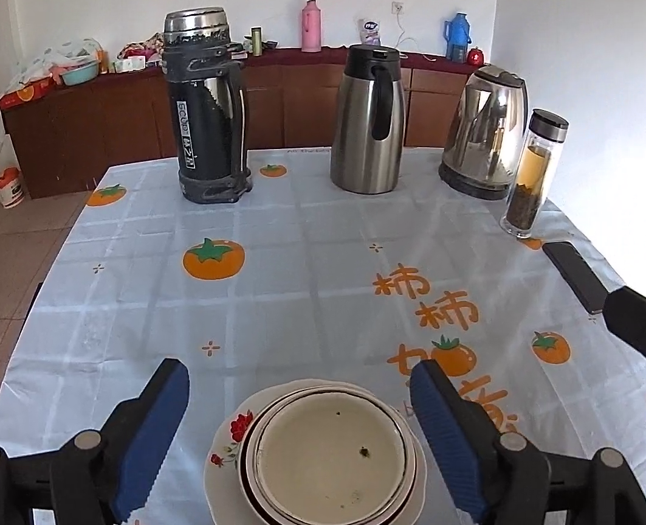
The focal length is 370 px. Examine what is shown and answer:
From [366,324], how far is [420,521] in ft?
0.78

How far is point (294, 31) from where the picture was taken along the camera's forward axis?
2224 millimetres

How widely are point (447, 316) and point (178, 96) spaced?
50.7cm

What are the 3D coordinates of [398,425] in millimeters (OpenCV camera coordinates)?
(59, 122, 259)

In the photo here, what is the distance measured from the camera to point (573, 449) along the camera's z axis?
306 mm

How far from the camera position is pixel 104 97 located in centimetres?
192.2

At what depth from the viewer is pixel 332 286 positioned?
490 millimetres

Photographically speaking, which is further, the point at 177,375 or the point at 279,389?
the point at 279,389

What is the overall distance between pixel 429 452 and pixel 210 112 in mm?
547

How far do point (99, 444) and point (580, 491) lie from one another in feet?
0.41

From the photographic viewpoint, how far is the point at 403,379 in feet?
1.26

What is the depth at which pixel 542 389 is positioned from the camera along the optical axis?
36.9 centimetres

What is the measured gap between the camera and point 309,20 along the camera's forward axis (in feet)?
6.75

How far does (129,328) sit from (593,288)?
690 millimetres

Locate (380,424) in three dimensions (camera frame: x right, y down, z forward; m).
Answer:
(0.045, 0.121, 0.261)

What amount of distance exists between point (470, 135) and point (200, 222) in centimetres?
52.7

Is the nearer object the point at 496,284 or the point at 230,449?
the point at 230,449

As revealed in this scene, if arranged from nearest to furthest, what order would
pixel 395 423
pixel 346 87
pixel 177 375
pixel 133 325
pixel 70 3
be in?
pixel 177 375 < pixel 395 423 < pixel 133 325 < pixel 346 87 < pixel 70 3

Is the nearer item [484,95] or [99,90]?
[484,95]

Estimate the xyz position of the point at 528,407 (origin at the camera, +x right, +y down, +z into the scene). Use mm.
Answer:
(234, 161, 353)

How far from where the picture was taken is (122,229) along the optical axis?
573 millimetres

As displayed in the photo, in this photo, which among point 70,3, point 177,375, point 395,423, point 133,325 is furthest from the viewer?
point 70,3

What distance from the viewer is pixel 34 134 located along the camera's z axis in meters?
1.94
